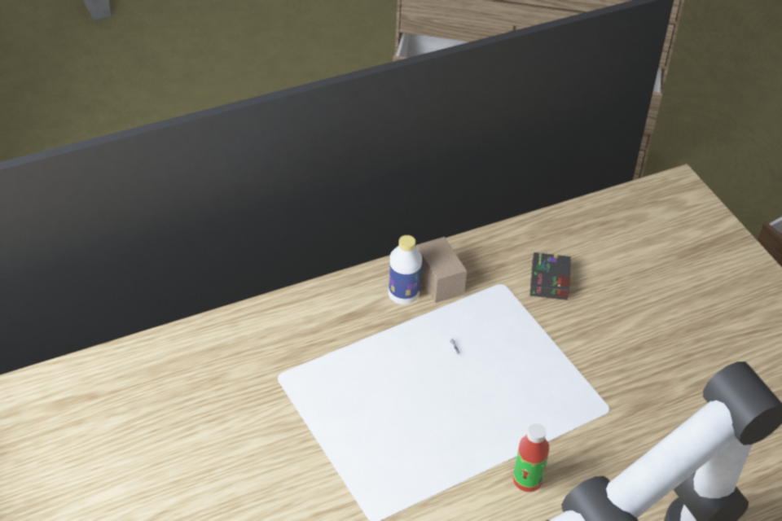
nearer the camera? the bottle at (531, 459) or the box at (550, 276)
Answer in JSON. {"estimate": "bottle"}
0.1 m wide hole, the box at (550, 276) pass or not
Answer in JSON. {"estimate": true}
